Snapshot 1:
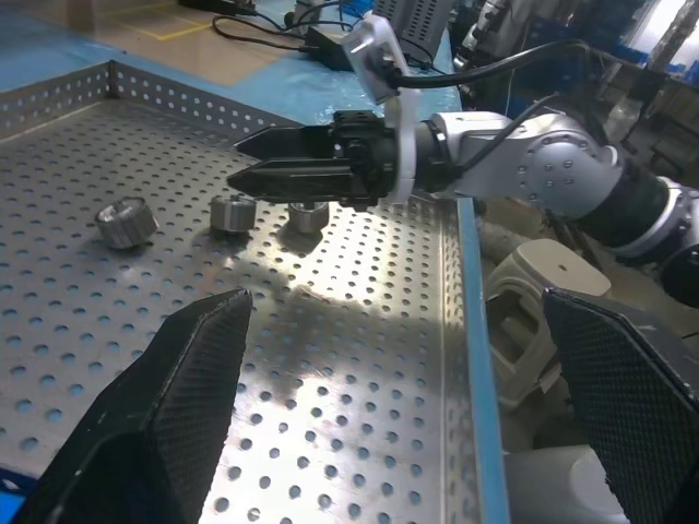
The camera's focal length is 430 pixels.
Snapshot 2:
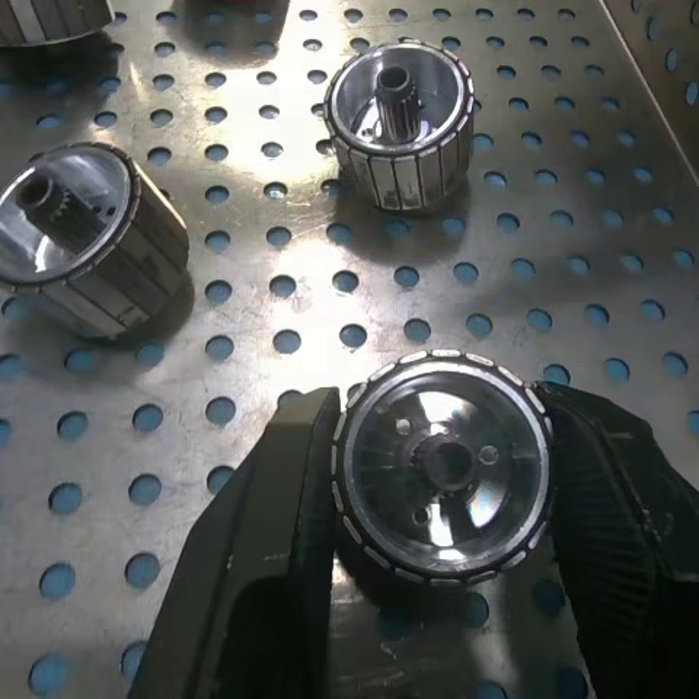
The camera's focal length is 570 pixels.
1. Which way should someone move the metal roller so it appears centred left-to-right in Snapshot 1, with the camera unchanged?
right
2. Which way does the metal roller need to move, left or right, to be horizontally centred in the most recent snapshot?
right
